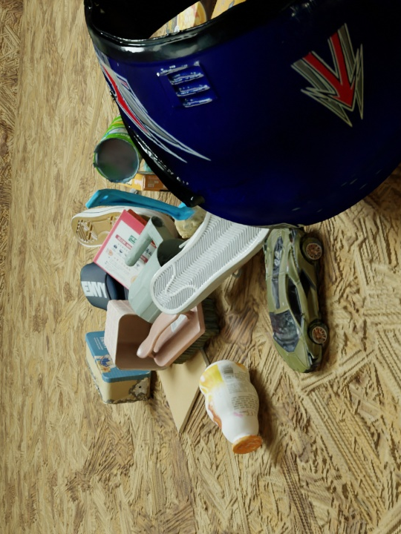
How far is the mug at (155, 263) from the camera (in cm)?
97.6
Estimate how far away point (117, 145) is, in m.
1.026
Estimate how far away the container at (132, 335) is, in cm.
108.3
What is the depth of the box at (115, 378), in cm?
120.1
